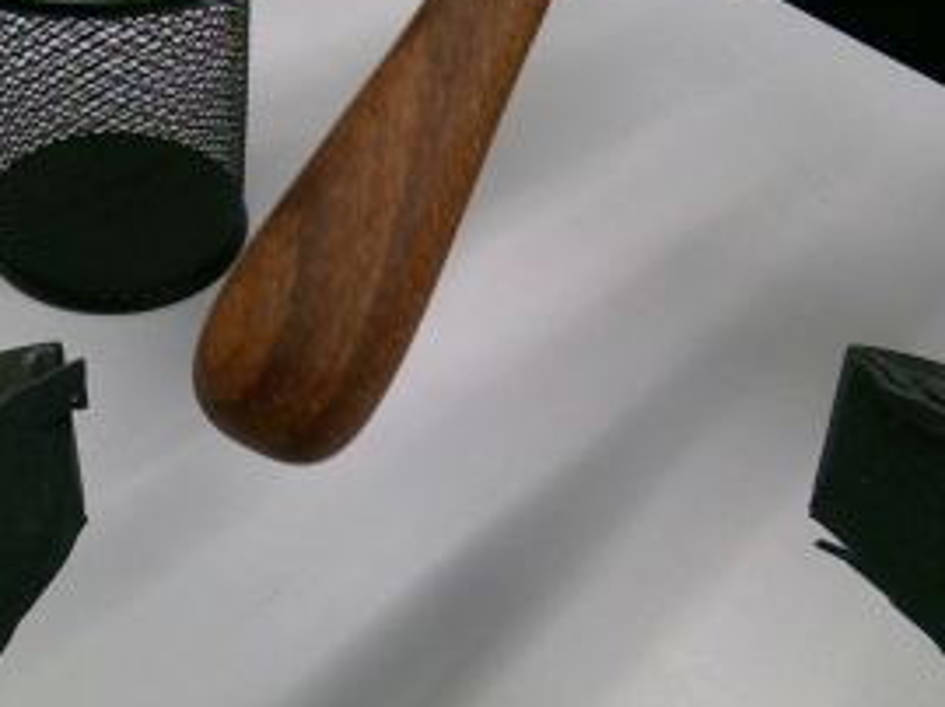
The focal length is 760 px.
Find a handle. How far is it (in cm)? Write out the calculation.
Location: (320, 309)
Edge pixels: (316, 151), (460, 223)
Apparent span = √((460 − 316)² + (223 − 151)²) = 161 px
Real span ≈ 2.5 cm
Distance from the camera = focal length × real span / apparent span = 760 × 2.5 / 161 = 11.8 cm
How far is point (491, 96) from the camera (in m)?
0.118
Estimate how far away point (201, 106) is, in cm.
19.8
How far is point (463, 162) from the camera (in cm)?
11.6
